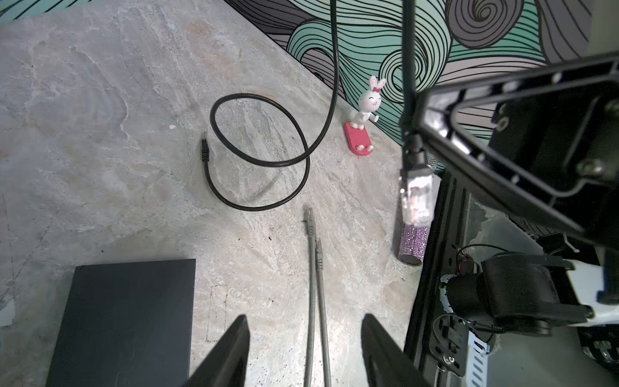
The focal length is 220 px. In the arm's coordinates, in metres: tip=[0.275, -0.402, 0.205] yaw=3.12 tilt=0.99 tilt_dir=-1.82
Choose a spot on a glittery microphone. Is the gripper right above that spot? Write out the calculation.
Glittery microphone: at (413, 241)
Spot straight below the gripper: (248, 324)
Offset right in the picture ≈ 0.250 m
Offset up in the picture ≈ 0.109 m
Picture right, in the arm's axes = (cos(yaw), sin(yaw)) = (cos(3.12), sin(3.12)) = (-1.000, 0.022)
Picture up, in the arm's axes = (-sin(yaw), cos(yaw)) = (-0.022, -1.000)
Move = offset right × picture right + offset up × picture up = 0.250 × (-1.000, 0.022) + 0.109 × (-0.022, -1.000) = (-0.252, -0.103) m
Goal = tip + move = (0.275, -0.402) + (-0.252, -0.103) = (0.023, -0.505) m
Distance to move = √((-0.252)² + (-0.103)²) = 0.272 m
Lined up (within 0.02 m)? 0.272 ≥ 0.02, so no
